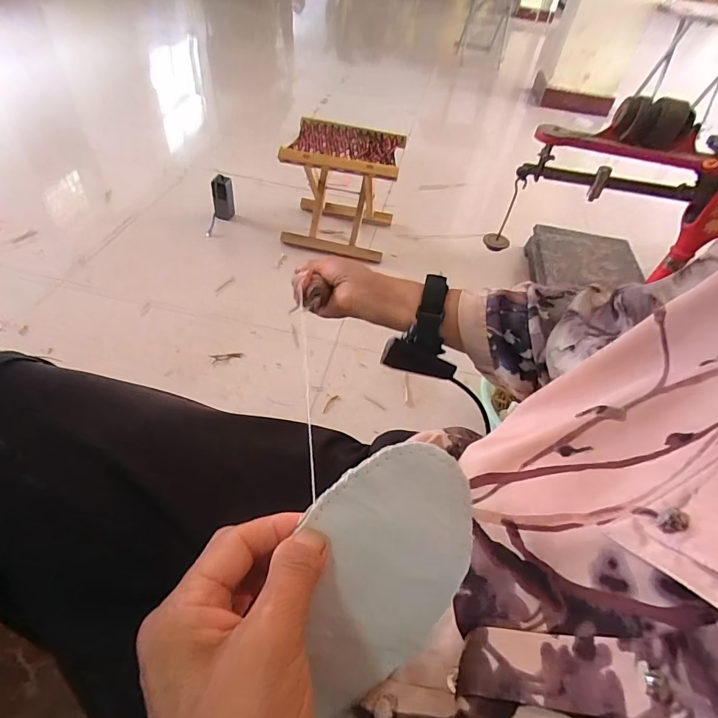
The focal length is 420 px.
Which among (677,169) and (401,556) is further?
(677,169)

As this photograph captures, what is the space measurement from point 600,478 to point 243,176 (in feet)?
5.61

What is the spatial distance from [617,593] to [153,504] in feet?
0.80

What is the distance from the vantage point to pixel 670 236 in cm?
149.4

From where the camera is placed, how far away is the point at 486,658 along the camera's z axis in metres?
0.17

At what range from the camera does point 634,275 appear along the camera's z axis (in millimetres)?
1321

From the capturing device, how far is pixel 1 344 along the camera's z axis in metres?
0.94

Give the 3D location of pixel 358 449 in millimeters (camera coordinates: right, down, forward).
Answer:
(-2, 79, 359)

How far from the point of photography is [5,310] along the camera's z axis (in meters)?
1.01

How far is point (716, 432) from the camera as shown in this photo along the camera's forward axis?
184 mm

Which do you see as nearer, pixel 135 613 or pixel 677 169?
pixel 135 613

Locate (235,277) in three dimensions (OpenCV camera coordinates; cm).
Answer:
(-36.5, -23.6, 122.1)

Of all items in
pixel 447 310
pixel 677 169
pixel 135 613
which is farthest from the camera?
pixel 677 169

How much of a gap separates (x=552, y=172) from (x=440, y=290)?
0.59 meters

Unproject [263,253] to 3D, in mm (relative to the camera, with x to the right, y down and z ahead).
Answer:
(-300, -324, 1306)

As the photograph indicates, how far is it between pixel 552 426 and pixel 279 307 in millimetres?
959

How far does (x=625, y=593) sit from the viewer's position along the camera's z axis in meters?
0.17

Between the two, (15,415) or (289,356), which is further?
(289,356)

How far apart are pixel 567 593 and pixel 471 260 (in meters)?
1.38

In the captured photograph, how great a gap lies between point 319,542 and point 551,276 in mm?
1245

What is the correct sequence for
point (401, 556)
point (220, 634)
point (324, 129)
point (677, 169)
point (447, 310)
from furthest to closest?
point (324, 129) > point (677, 169) > point (447, 310) > point (401, 556) > point (220, 634)

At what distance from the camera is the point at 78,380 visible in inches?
10.40

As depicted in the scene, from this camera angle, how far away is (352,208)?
1456 mm
